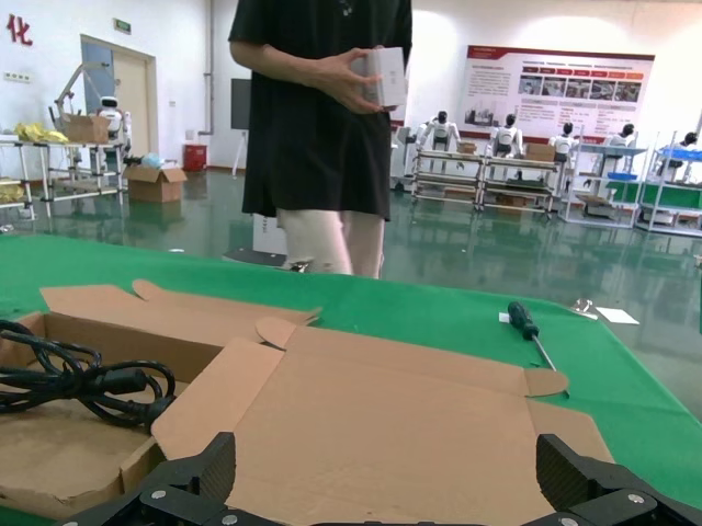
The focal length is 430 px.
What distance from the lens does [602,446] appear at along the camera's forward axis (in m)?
0.344

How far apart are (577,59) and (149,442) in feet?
23.132

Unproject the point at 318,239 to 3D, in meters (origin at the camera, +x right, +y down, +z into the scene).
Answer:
(-0.079, -0.059, 0.976)

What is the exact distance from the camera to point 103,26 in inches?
193.38

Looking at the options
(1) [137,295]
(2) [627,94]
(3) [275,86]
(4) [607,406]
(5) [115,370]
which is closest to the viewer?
(5) [115,370]

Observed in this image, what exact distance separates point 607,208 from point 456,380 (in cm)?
620.5

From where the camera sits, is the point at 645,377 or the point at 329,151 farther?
the point at 329,151

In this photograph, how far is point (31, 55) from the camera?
419.8 centimetres

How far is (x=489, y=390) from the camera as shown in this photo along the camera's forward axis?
1.296 ft

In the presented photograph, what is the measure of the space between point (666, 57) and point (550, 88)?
1.487 m

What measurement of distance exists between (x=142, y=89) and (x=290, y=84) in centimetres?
579.0

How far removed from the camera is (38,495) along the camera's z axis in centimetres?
25.7

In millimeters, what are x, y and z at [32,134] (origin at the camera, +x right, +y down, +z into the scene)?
(-2725, -1117, 3605)

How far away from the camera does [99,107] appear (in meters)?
5.022

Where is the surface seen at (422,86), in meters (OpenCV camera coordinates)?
(1.008, -2.609, 6.213)

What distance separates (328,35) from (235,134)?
20.466ft

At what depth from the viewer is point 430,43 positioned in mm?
6086

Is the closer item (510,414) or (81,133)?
(510,414)

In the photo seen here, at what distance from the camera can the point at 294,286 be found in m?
0.759

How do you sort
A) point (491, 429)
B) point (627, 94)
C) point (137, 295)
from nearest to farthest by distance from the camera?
point (491, 429) < point (137, 295) < point (627, 94)

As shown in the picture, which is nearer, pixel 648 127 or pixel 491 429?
pixel 491 429

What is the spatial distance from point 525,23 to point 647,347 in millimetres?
5166

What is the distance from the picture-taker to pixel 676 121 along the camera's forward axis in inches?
228.13
